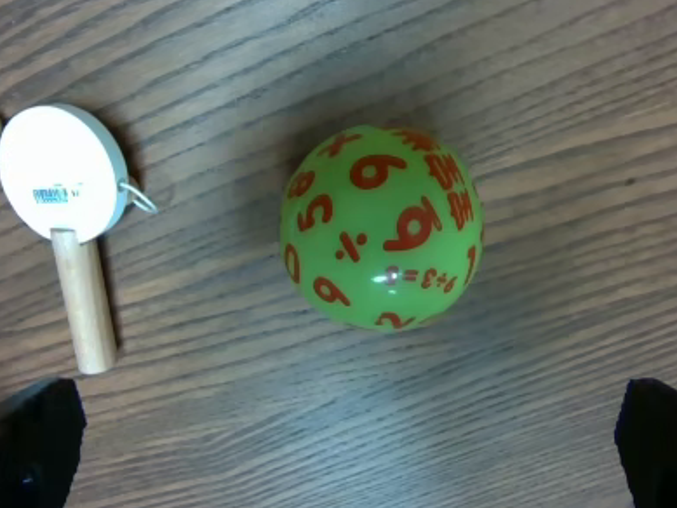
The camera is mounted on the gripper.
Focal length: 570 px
Input: If the gripper moves left in the camera's view, relative to the wooden handle is it heading toward it or away from it? Return JSON.
Output: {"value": "toward it"}
Input: If the wooden handle were slid sideways to the nearer side edge of the photo, which edge would it reach, right or left? Return JSON.
Output: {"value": "left"}
